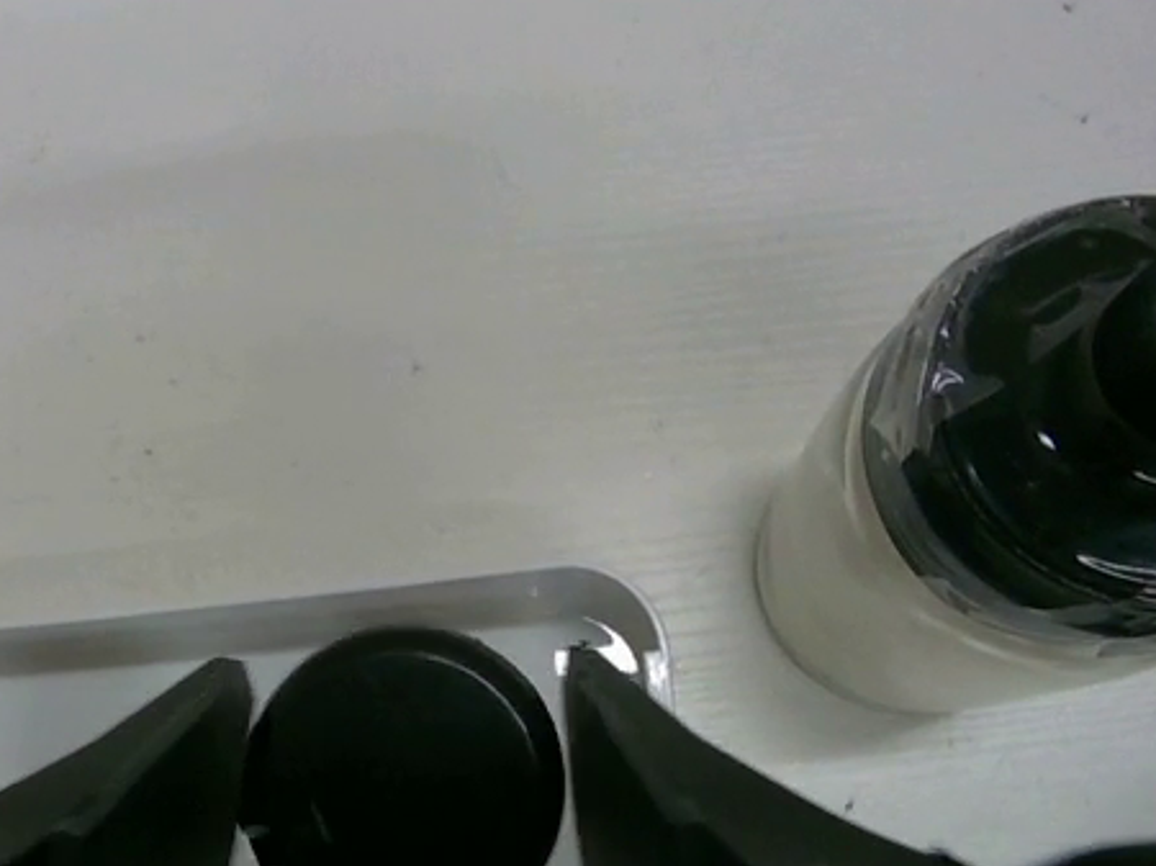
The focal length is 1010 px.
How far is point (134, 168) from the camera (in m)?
0.280
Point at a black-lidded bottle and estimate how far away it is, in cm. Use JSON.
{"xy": [1013, 517], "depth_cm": 12.2}
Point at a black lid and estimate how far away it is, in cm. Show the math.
Location: (402, 800)
Endpoints: (247, 764), (560, 813)
Apparent span = sqrt((560 - 247)^2 + (813 - 764)^2) = 317 px
Actual span ≈ 4.0 cm
Depth = focal length * actual span / apparent span = 1010 * 4.0 / 317 = 12.7 cm
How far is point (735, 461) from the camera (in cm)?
23.8
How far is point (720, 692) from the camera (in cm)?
22.7
